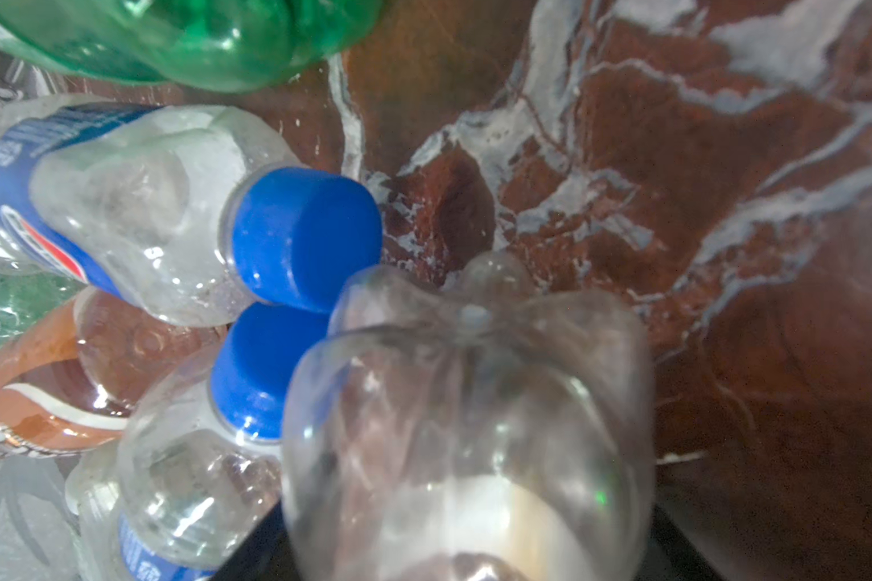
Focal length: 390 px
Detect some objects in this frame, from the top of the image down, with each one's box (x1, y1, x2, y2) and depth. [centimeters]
clear bottle blue cap: [231, 167, 382, 314], 7.9 cm
clear bottle blue cap: [210, 303, 328, 440], 8.7 cm

